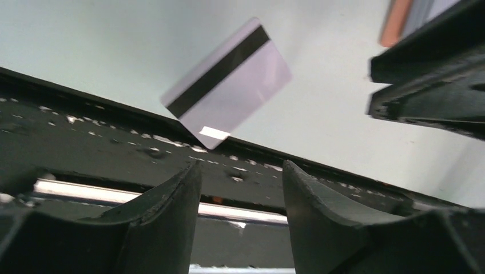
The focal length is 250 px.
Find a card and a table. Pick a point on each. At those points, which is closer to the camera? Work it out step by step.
Card: at (229, 83), depth ≈ 17.4 cm
Table: at (114, 35), depth ≈ 13.9 cm
Compare the depths: 13.9 < 17.4
Closer: table
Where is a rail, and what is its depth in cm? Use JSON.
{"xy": [114, 142], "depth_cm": 16.2}
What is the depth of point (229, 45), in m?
0.163
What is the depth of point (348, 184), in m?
0.265
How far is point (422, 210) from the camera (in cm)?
34.2
